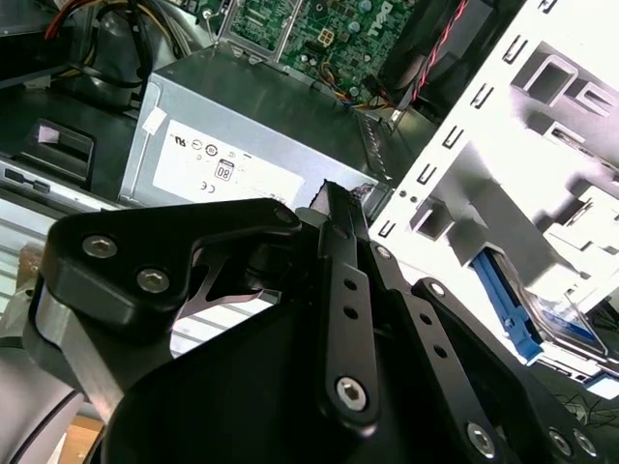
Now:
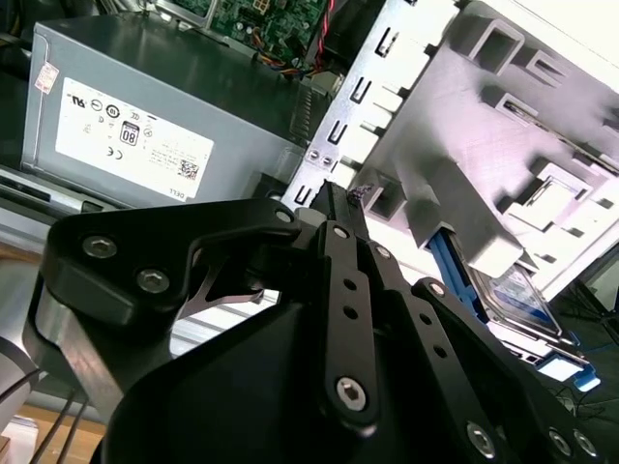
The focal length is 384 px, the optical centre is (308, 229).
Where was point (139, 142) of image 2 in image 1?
[232, 178]
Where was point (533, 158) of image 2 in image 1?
[575, 181]
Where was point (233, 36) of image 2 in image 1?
[295, 66]
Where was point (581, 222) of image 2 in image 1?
[616, 241]
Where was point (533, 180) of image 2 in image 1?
[574, 201]
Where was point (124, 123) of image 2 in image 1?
[220, 160]
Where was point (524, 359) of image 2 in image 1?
[573, 377]
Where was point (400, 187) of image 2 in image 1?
[445, 207]
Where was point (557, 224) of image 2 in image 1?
[595, 243]
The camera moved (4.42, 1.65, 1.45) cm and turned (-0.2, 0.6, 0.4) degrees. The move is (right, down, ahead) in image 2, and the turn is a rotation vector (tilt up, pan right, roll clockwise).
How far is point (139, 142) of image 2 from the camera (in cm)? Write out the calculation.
Same point in image 1: (232, 178)
Lens distortion: small
Without the rotation = (232, 178) rotated by (0.2, -0.6, -0.4) degrees = (227, 177)
Shift in x = 227 - 139 = 88 px
Pixels from centre = 227 - 308 = -81 px
Depth = (focal length × move right - pixels from centre × move ahead) / shift = (384 × 4.42 - (-81) × 1.45) / 88 = (1697.28 - (-117.45)) / 88 = 1814.73 / 88 = 20.6 cm
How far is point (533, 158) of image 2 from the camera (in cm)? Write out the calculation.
Same point in image 1: (575, 181)
Lens distortion: small
Without the rotation = (575, 181) rotated by (0.2, -0.6, -0.4) degrees = (569, 178)
Shift in x = 569 - 533 = 36 px
Pixels from centre = 569 - 308 = 261 px
Depth = (focal length × move right - pixels from centre × move ahead) / shift = (384 × 4.42 - 261 × 1.45) / 36 = (1697.28 - 378.45) / 36 = 1318.83 / 36 = 36.6 cm
